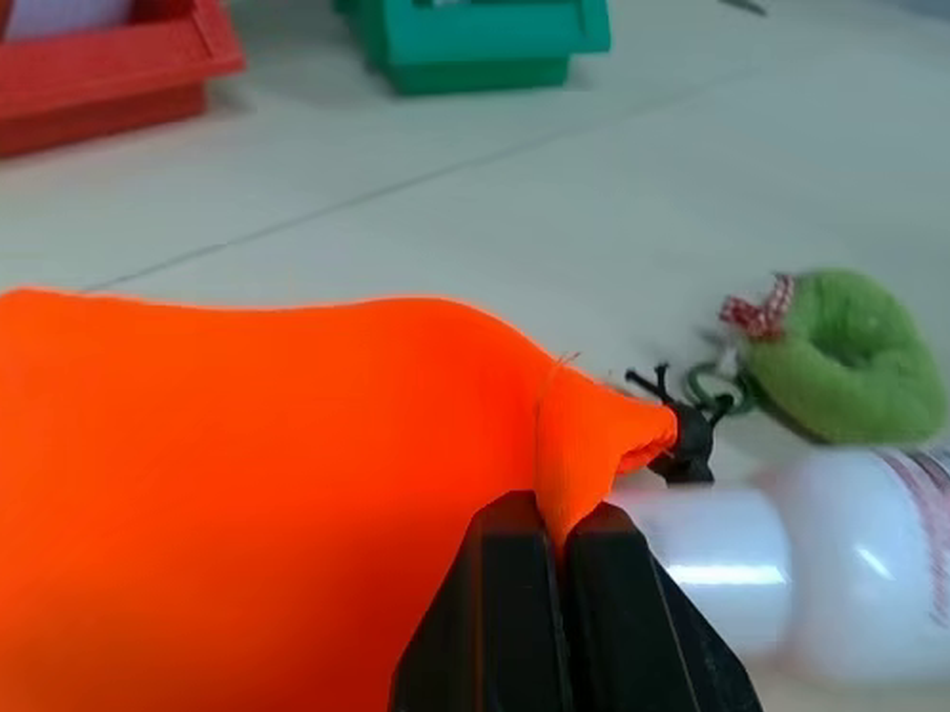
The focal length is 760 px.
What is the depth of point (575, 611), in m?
0.070
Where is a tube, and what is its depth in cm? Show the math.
Location: (891, 581)
Opposite edges: (847, 449), (855, 682)
Span in the image = √((855 - 847)² + (682 - 449)²) = 233 px
Physical span ≈ 4.3 cm
Distance from the camera = focal length · physical span / span in the image = 760 · 4.3 / 233 = 14.0 cm
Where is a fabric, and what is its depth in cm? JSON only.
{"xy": [596, 449], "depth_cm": 9.9}
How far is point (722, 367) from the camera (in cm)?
23.8
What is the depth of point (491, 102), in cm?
39.4
